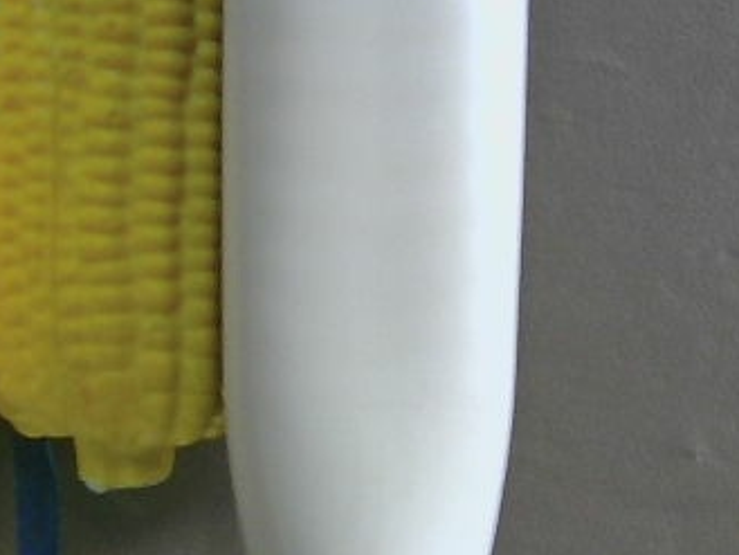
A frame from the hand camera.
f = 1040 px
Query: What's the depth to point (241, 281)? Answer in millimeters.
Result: 118 mm or so.
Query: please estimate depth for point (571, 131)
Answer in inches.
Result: Maybe 7.8 in.
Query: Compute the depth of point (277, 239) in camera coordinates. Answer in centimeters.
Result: Depth: 11.4 cm.
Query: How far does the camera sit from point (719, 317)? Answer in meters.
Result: It's about 0.198 m away.
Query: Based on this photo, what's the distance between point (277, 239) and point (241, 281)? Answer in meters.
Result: That's roughly 0.008 m.
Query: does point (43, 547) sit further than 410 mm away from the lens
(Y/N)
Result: N
